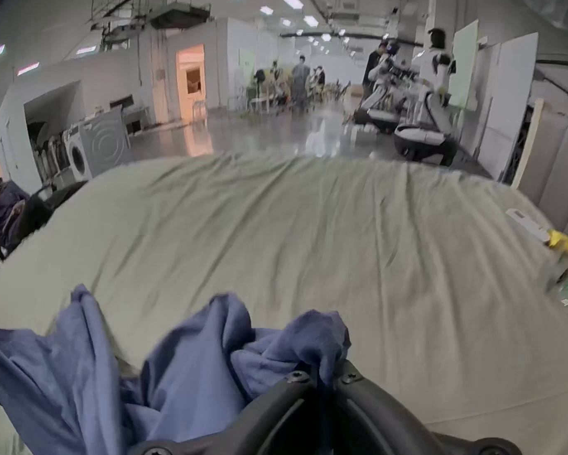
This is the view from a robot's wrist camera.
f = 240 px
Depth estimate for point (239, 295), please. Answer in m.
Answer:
0.307 metres
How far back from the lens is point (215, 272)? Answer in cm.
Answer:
34.5 centimetres
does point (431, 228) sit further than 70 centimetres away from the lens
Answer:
no
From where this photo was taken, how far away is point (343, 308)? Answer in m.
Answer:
0.273 metres
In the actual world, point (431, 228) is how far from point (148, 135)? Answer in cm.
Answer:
675.6 centimetres
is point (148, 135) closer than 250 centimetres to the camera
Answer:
no
